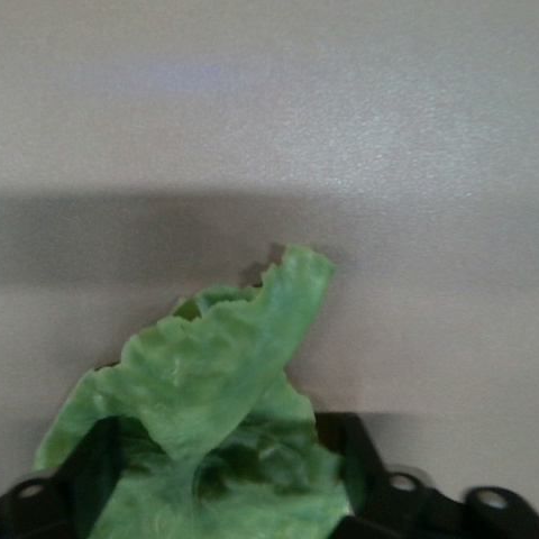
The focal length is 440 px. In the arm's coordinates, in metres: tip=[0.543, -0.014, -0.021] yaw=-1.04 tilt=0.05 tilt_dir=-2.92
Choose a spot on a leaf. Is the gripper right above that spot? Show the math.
Leaf: pixel (212, 393)
Where the gripper would land: (230, 429)
Offset right in the picture ≈ -0.003 m
Offset up in the picture ≈ 0.027 m
Picture right, in the arm's axes = (cos(yaw), sin(yaw)) = (cos(-1.04), sin(-1.04)) = (0.506, -0.862)
Picture up, in the arm's axes = (-sin(yaw), cos(yaw)) = (0.862, 0.506)
Move = offset right × picture right + offset up × picture up = -0.003 × (0.506, -0.862) + 0.027 × (0.862, 0.506) = (0.022, 0.016) m
Target = tip + move = (0.543, -0.014) + (0.022, 0.016) = (0.565, 0.002) m
Length of the move = √(0.022² + 0.016²) = 0.027 m
Lined up (within 0.02 m)? 0.027 ≥ 0.02, so no
